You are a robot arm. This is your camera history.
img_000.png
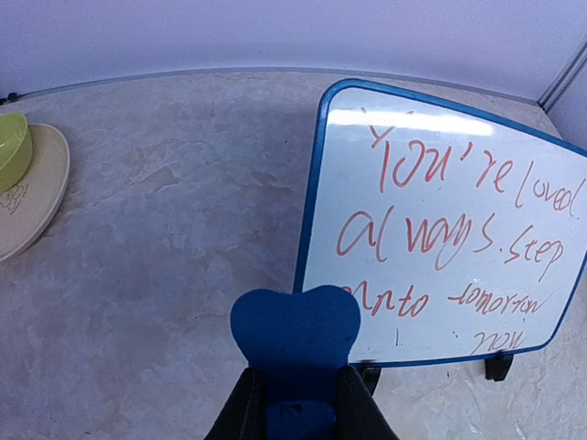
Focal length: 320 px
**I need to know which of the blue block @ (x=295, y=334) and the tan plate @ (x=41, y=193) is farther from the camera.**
The tan plate is more distant.

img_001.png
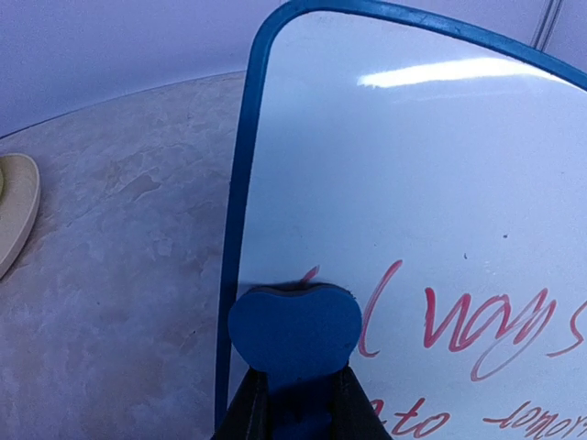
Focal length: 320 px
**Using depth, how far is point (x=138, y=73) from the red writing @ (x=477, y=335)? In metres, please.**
That's roughly 0.496 m.

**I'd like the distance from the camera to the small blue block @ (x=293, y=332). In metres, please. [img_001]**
Estimated at 0.086 m.

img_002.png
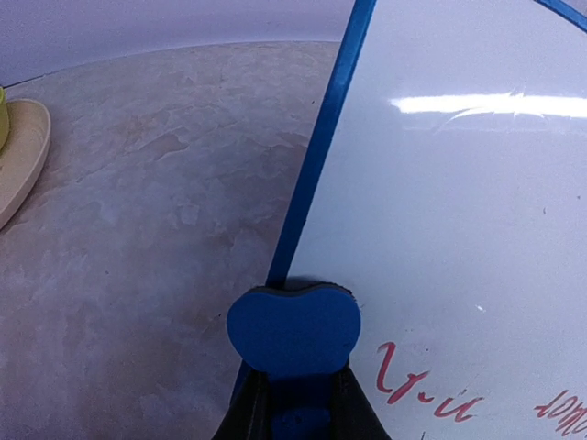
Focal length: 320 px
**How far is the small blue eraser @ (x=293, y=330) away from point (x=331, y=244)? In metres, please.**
Just about 0.029 m.

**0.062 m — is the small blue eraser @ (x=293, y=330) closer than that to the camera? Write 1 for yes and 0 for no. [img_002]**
0

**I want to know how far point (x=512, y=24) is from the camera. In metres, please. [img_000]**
Roughly 0.425 m from the viewpoint.

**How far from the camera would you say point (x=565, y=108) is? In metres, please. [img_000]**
Roughly 0.566 m.

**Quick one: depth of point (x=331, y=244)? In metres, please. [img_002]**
It's 0.101 m away.

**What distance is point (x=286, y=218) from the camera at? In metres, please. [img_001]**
About 0.093 m.

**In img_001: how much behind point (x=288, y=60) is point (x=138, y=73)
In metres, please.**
Estimated 0.323 m.

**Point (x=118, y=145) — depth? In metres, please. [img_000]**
That's 0.343 m.

